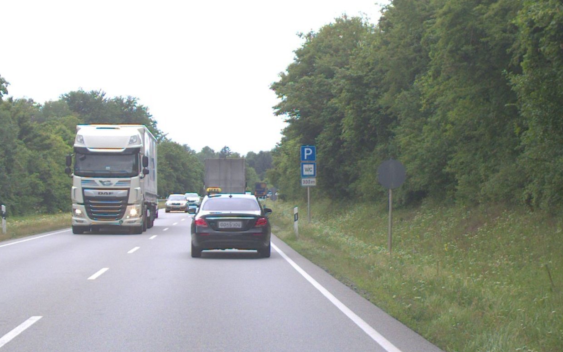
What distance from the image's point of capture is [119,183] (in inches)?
2256

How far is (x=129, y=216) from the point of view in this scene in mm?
57284

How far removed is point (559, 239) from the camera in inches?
1155

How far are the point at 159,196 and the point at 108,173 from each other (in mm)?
3466

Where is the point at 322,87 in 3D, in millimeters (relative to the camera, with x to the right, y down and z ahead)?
(2100, -4502, 80223)

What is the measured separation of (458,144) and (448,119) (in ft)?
3.08

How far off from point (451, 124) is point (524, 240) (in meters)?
16.4

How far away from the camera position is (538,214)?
3565 centimetres

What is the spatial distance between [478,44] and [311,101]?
137 feet

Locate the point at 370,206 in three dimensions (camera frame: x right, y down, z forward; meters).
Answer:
(4.15, 1.40, 72.80)

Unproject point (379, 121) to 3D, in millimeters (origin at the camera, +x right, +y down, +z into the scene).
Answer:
(3940, -2197, 63026)

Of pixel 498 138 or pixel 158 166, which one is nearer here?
pixel 498 138

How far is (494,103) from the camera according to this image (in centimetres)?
4484

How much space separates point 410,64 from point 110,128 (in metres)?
11.6

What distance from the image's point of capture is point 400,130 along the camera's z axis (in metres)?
61.0

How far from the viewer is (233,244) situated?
3405cm

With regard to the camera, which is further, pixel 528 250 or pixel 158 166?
pixel 158 166

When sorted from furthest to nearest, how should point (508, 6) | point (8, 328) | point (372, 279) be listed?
point (508, 6) > point (372, 279) > point (8, 328)

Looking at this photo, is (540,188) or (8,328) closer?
(8,328)

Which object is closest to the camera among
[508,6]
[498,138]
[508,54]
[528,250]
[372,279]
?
[372,279]

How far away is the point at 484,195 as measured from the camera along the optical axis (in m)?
44.6

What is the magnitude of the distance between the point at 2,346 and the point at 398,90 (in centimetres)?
4606

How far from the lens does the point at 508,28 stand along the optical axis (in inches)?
1437
